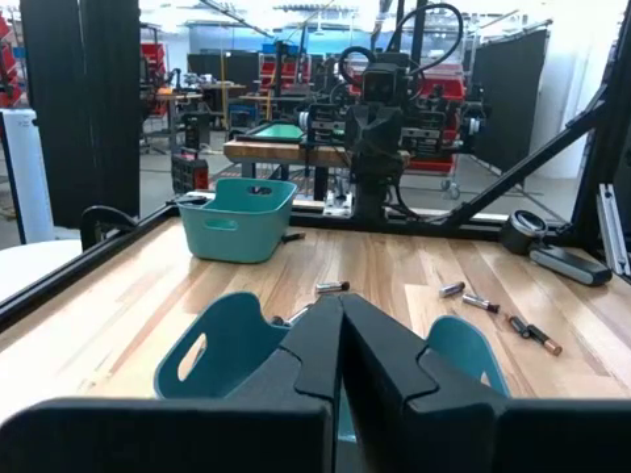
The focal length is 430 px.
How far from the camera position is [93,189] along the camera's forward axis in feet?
9.604

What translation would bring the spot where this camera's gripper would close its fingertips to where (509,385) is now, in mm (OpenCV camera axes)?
(168, 115, 277)

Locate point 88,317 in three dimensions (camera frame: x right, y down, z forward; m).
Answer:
(-0.247, 0.088, 0.454)

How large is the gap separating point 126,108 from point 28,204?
108.7 cm

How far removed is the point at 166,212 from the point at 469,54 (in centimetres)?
494.5

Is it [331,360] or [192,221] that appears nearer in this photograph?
[331,360]

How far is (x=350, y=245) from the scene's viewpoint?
70.2 cm

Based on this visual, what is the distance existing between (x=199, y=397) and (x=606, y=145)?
0.718m

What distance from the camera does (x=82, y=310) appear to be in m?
0.465

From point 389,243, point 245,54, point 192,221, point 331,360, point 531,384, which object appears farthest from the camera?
point 245,54

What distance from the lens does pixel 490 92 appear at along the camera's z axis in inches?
187.85

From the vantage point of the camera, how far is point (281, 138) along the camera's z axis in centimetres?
202.2

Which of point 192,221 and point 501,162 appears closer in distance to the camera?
point 192,221

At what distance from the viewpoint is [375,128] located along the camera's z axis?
0.542 m

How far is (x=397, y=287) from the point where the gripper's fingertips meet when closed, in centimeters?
47.1

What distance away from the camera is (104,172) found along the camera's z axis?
117.14 inches

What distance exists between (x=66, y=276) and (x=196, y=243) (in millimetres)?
169

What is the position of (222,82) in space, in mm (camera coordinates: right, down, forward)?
(-1043, -1733, 4758)

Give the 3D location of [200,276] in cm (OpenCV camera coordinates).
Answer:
(-15.4, 5.4, 56.5)

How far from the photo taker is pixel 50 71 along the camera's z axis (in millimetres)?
2629

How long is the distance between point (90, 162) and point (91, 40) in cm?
77.5

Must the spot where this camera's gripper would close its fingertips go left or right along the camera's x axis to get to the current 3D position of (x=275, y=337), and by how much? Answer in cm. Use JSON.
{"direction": "left", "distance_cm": 4.1}

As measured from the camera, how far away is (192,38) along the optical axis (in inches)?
184.40

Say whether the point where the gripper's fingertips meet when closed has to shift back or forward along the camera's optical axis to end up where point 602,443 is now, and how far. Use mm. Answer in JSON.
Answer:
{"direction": "back", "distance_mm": 73}

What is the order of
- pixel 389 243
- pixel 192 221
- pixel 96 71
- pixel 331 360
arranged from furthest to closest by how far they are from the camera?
pixel 96 71, pixel 389 243, pixel 192 221, pixel 331 360

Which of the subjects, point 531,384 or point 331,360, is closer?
point 331,360

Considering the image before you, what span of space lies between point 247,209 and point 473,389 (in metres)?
0.739
